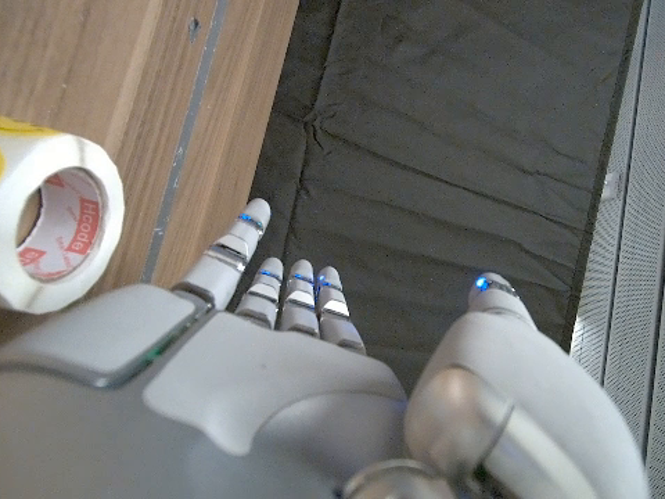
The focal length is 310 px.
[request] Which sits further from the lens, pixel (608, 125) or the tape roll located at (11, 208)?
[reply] pixel (608, 125)
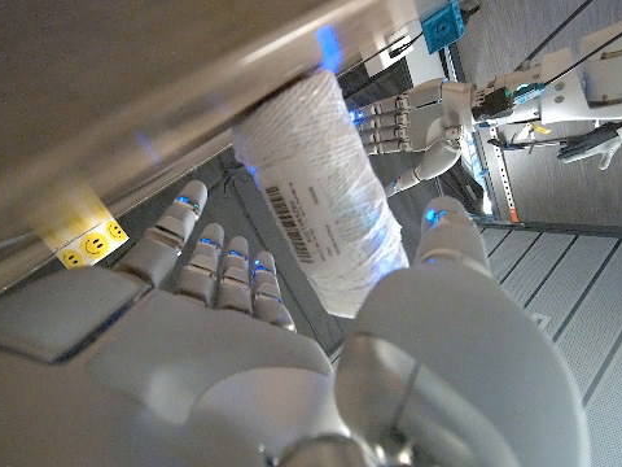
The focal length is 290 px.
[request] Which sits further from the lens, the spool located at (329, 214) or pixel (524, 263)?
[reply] pixel (524, 263)
